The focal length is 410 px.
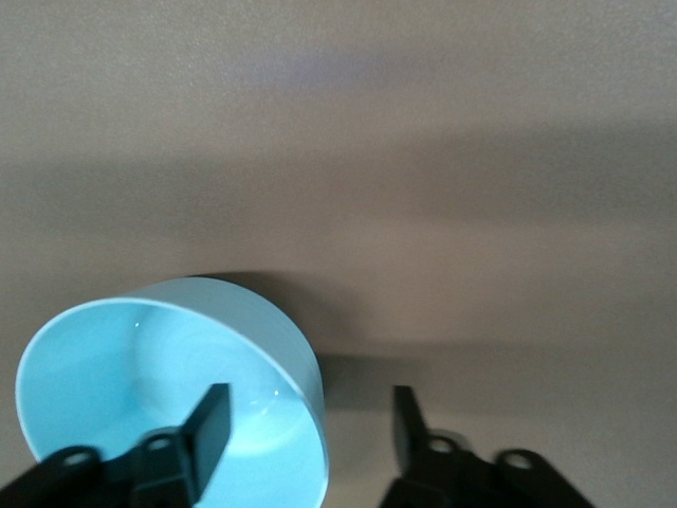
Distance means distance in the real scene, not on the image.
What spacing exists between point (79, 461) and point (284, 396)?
0.092m

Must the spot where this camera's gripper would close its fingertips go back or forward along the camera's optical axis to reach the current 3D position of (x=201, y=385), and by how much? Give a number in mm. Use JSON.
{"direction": "forward", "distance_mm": 28}

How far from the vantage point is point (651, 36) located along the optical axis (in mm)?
124

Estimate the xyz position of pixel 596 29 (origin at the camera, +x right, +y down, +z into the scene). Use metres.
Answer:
(0.078, -0.070, 0.125)

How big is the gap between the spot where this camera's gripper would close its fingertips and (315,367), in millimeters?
14

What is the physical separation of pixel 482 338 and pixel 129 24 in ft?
0.582

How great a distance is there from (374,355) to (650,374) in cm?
10.9

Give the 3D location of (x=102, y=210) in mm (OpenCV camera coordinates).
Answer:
(-101, -19, 171)

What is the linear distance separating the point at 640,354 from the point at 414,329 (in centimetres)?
8.8

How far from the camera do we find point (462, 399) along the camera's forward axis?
0.582 ft

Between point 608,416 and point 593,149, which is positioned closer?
point 593,149

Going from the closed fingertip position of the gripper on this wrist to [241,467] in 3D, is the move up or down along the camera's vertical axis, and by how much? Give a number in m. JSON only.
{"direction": "down", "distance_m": 0.041}

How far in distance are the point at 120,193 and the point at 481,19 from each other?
14.9cm

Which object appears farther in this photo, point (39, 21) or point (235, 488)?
point (235, 488)

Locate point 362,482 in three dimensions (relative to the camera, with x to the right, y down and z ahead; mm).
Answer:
(11, 113, 203)

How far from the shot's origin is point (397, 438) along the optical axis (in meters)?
0.151

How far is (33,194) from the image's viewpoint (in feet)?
0.569

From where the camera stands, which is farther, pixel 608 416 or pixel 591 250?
pixel 608 416

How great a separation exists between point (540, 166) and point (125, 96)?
0.504 ft

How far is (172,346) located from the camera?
186 mm

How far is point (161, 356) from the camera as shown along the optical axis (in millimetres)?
189

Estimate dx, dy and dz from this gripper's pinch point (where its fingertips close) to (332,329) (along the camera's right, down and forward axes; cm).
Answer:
(0.7, -2.8, 1.1)

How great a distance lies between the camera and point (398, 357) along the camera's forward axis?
0.174 meters

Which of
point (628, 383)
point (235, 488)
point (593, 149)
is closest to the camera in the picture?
point (593, 149)

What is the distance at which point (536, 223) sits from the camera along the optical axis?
5.80 inches

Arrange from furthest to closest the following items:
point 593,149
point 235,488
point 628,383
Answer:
point 235,488 → point 628,383 → point 593,149

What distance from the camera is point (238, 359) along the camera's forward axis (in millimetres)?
183
